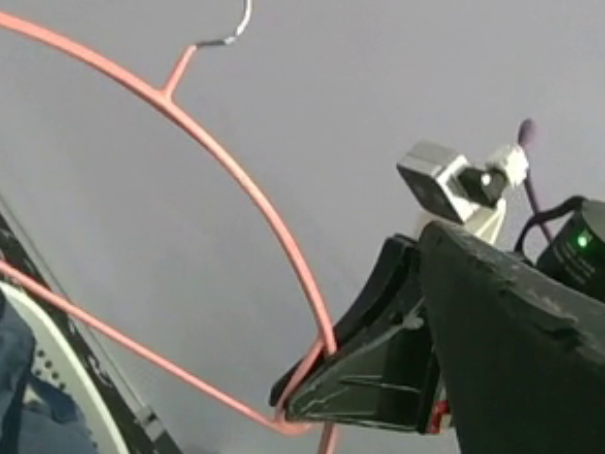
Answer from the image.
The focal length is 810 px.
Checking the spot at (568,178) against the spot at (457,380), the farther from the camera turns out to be the spot at (568,178).
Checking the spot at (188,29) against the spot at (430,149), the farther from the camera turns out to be the spot at (188,29).
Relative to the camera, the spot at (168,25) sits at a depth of 37.5 inches.
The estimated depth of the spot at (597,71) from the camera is 33.1 inches.
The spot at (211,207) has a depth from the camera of 37.8 inches.
